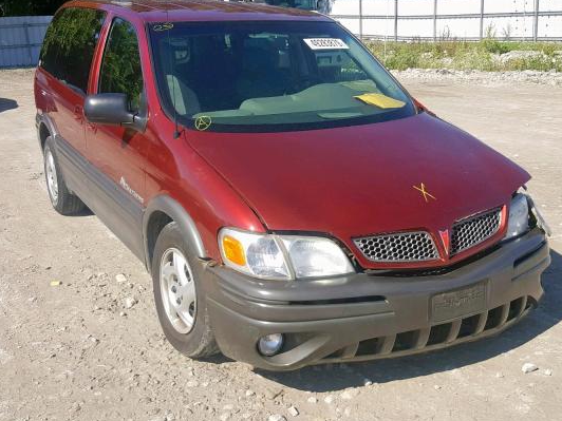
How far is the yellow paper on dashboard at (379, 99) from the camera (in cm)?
446.9
